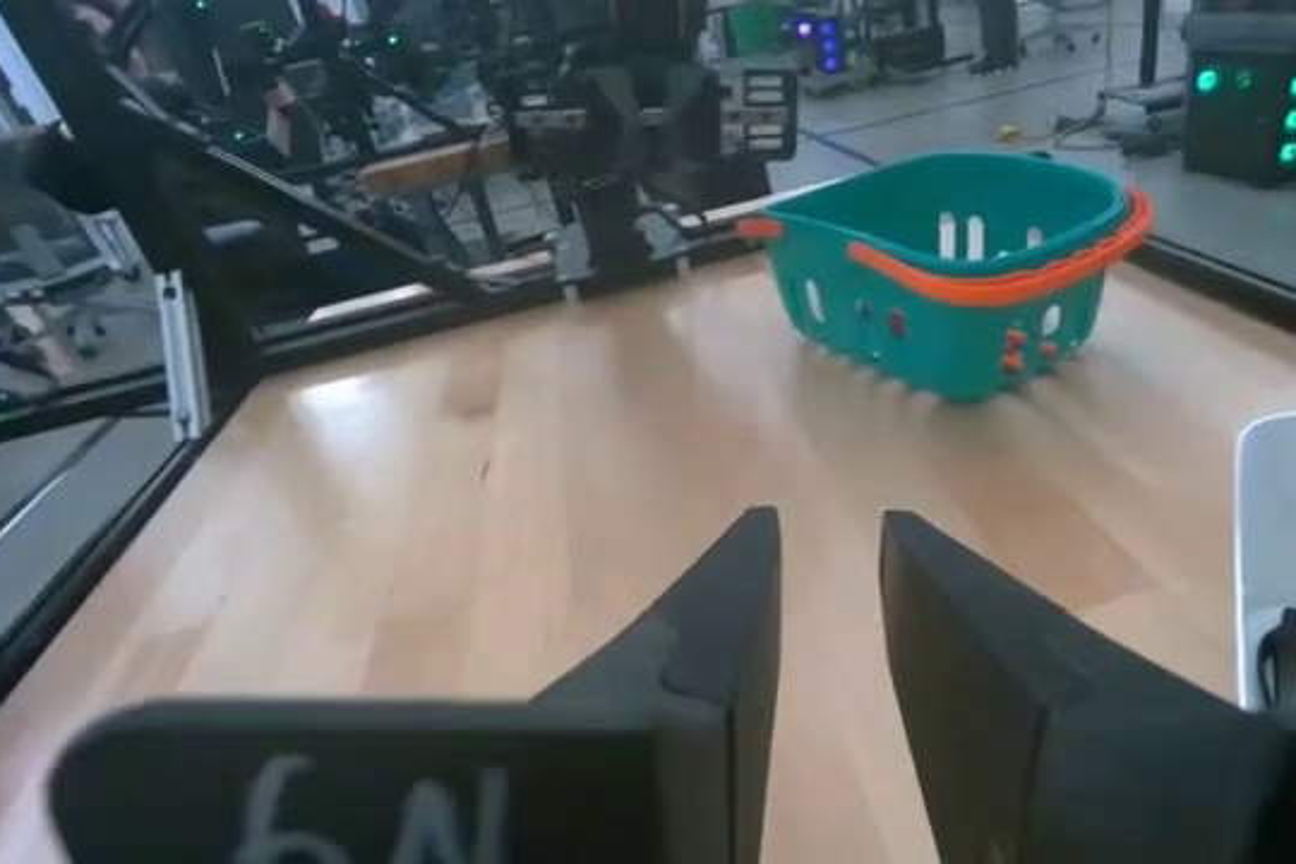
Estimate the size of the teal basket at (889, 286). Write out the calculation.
Physical size ≈ 22.1 cm
Edges: (795, 327), (1150, 215)
Apparent size = sqrt((1150 - 795)^2 + (327 - 215)^2) = 372 px
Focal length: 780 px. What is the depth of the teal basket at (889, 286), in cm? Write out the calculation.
Distance = focal length * physical size / apparent size = 780 * 22.1 / 372 = 46.3 cm
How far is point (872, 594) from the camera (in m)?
0.332
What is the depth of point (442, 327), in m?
0.726
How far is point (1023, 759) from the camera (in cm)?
6.3
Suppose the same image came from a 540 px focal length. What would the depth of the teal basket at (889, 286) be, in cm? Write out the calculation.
Distance = focal length * physical size / apparent size = 540 * 22.1 / 372 = 32.1 cm
